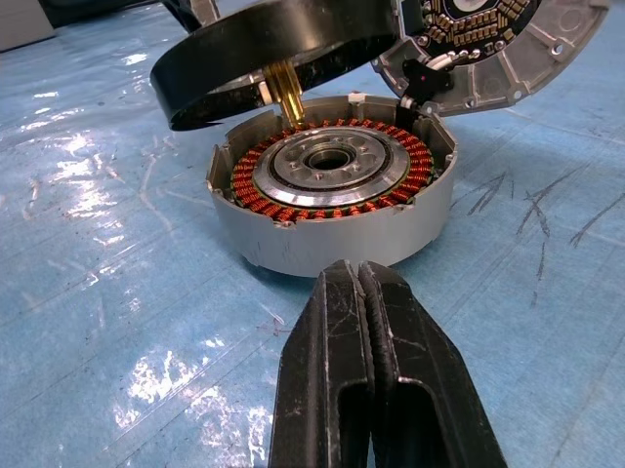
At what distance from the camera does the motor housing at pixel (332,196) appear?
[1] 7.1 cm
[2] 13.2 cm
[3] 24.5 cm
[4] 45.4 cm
[2]

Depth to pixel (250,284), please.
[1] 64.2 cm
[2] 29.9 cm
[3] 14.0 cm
[3]

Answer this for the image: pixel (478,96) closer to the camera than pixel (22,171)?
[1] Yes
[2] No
[1]

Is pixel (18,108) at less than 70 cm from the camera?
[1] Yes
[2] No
[1]

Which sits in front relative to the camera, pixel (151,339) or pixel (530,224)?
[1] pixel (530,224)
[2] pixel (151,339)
[2]

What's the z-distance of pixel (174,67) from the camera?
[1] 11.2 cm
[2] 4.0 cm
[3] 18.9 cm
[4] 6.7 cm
[1]

